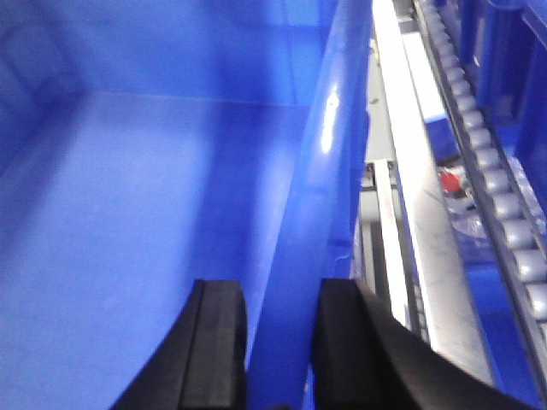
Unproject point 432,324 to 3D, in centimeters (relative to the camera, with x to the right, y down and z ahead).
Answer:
(11.8, 9.7, 30.8)

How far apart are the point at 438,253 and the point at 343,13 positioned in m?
0.220

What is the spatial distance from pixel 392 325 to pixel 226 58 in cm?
30.4

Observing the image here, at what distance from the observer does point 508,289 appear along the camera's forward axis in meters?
0.376

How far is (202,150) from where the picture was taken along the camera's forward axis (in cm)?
36.0

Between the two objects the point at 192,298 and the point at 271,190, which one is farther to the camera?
the point at 271,190

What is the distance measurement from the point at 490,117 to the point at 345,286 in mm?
466

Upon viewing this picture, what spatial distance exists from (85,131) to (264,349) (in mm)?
335

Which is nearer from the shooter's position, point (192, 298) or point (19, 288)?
point (192, 298)

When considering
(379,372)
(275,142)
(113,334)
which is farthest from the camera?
(275,142)

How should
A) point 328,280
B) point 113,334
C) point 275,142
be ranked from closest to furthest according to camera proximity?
point 328,280, point 113,334, point 275,142

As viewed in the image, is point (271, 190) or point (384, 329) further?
point (271, 190)

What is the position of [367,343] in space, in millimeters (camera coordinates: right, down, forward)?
(21, 33, 92)

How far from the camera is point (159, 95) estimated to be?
0.404 m

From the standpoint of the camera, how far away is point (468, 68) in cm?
58.0

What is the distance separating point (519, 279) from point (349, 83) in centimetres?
28.8

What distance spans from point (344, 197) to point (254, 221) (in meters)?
0.147

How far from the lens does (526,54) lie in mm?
400

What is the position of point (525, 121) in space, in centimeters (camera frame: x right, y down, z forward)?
(24.9, -6.8, 41.5)

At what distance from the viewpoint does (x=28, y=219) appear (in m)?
0.342

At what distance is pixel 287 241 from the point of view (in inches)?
5.27

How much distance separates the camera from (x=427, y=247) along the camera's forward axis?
357mm

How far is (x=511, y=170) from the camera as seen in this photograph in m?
0.442
